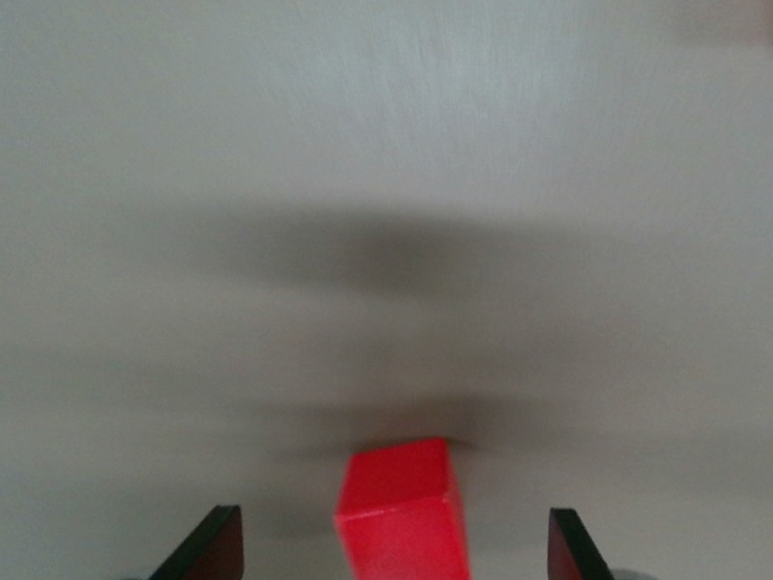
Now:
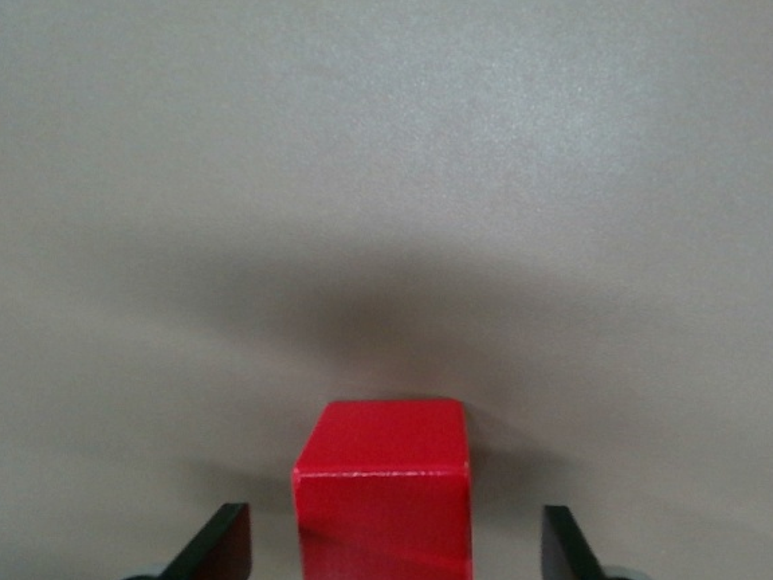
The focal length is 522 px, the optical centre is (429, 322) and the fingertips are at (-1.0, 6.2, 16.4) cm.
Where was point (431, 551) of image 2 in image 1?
[433, 555]
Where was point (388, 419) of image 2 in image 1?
[394, 463]
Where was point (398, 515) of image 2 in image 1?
[407, 536]
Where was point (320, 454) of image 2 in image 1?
[350, 500]
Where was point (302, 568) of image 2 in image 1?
out of view
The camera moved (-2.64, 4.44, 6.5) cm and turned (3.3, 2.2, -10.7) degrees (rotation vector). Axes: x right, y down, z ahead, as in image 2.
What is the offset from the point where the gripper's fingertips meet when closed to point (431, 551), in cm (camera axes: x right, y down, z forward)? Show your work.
Same point in image 1: (433, 555)
Lens distortion: small
Corrected for the turn = (433, 555) rotated by (-3.3, -2.2, 10.7) degrees = (365, 587)
Parallax in x = 365 - 431 = -66 px
Pixels from centre = 365 - 429 = -64 px
Depth = (focal length * move right - pixels from centre * move ahead) / parallax = (522 * (-2.64) - (-64) * 6.5) / (-66) = (-1378.08 - (-416)) / (-66) = -962.08 / (-66) = 14.6 cm
Right of the camera = (x - centre x) * depth / focal length = (431 - 429) * 14.6 / 522 = 0.1 cm
Down from the camera = (y - centre y) * depth / focal length = (551 - 322) * 14.6 / 522 = 6.4 cm
From the fingertips = (right, down, depth) - fingertips = (0.1, 6.4, 14.6) - (-1.0, 6.2, 16.4) = (1.1, 0.2, -1.8) cm
Between the fingers? yes
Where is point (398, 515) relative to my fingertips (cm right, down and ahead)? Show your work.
Same point in image 1: (407, 536)
Lens distortion: small
Corrected for the turn = (407, 536) rotated by (-3.3, -2.2, 10.7) degrees = (343, 563)
Parallax in x = 343 - 398 = -55 px
Pixels from centre = 343 - 429 = -86 px
Depth = (focal length * move right - pixels from centre * move ahead) / parallax = (522 * (-2.64) - (-86) * 6.5) / (-55) = (-1378.08 - (-559)) / (-55) = -819.08 / (-55) = 14.9 cm
Right of the camera = (x - centre x) * depth / focal length = (398 - 429) * 14.9 / 522 = -0.9 cm
Down from the camera = (y - centre y) * depth / focal length = (515 - 322) * 14.9 / 522 = 5.5 cm
From the fingertips = (right, down, depth) - fingertips = (-0.9, 5.5, 14.9) - (-1.0, 6.2, 16.4) = (0.1, -0.7, -1.5) cm
Between the fingers? yes
